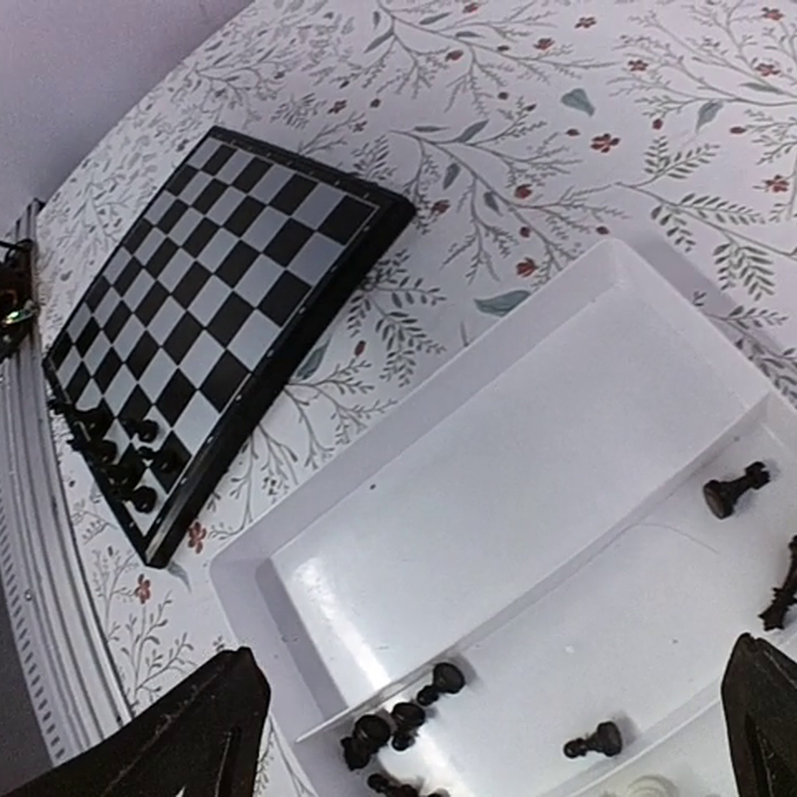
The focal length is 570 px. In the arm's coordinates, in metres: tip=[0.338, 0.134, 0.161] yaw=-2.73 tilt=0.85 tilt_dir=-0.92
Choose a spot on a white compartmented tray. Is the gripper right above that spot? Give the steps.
White compartmented tray: pixel (517, 530)
Spot straight below the gripper: (579, 636)
Error right in the picture ≈ -0.026 m
Error up in the picture ≈ 0.050 m
Picture right, in the arm's axes = (cos(yaw), sin(yaw)) = (cos(-2.73), sin(-2.73)) = (-0.916, -0.400)
Picture up, in the arm's axes = (-sin(yaw), cos(yaw)) = (0.400, -0.916)
Move = error right × picture right + error up × picture up = -0.026 × (-0.916, -0.400) + 0.050 × (0.400, -0.916) = (0.044, -0.035) m
Goal = tip + move = (0.338, 0.134) + (0.044, -0.035) = (0.382, 0.099) m
Length of the move = √(0.044² + (-0.035)²) = 0.056 m
Lined up (within 0.02 m)? 0.056 ≥ 0.02, so no
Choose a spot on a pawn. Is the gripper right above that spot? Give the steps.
Pawn: pixel (723, 493)
Spot straight below the gripper: (579, 636)
Error right in the picture ≈ 0.065 m
Error up in the picture ≈ 0.054 m
Picture right, in the arm's axes = (cos(yaw), sin(yaw)) = (cos(-2.73), sin(-2.73)) = (-0.916, -0.400)
Picture up, in the arm's axes = (-sin(yaw), cos(yaw)) = (0.400, -0.916)
Move = error right × picture right + error up × picture up = 0.065 × (-0.916, -0.400) + 0.054 × (0.400, -0.916) = (-0.038, -0.075) m
Goal = tip + move = (0.338, 0.134) + (-0.038, -0.075) = (0.300, 0.059) m
Length of the move = √((-0.038)² + (-0.075)²) = 0.084 m
Lined up (within 0.02 m)? 0.084 ≥ 0.02, so no
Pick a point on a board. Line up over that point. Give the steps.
Board: pixel (246, 253)
Spot straight below the gripper: (579, 636)
Error right in the picture ≈ -0.207 m
Error up in the picture ≈ 0.241 m
Picture right, in the arm's axes = (cos(yaw), sin(yaw)) = (cos(-2.73), sin(-2.73)) = (-0.916, -0.400)
Picture up, in the arm's axes = (-sin(yaw), cos(yaw)) = (0.400, -0.916)
Move = error right × picture right + error up × picture up = -0.207 × (-0.916, -0.400) + 0.241 × (0.400, -0.916) = (0.286, -0.138) m
Goal = tip + move = (0.338, 0.134) + (0.286, -0.138) = (0.624, -0.004) m
Length of the move = √(0.286² + (-0.138)²) = 0.318 m
Already lined up (within 0.02 m)? 0.318 ≥ 0.02, so no
